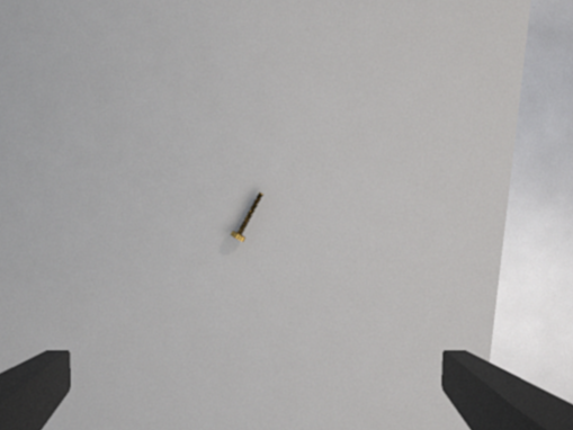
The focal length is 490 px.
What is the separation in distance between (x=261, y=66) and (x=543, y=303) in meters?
0.24

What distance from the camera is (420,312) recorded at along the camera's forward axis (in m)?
0.32

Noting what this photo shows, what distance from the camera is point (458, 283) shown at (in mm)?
323

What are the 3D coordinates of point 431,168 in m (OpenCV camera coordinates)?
(0.092, -0.030, 0.315)

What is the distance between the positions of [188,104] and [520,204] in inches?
8.72

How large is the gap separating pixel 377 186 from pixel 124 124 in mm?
163

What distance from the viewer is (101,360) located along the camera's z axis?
31.1cm

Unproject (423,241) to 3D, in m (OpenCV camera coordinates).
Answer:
(0.088, 0.017, 0.319)

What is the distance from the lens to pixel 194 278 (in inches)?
12.23

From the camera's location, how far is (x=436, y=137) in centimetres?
31.3

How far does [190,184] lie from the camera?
0.30m

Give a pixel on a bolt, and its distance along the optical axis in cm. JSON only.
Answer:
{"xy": [247, 220], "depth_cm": 30.3}

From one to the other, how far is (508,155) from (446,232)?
62mm

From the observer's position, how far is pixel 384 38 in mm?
305

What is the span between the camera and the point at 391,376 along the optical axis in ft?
1.07
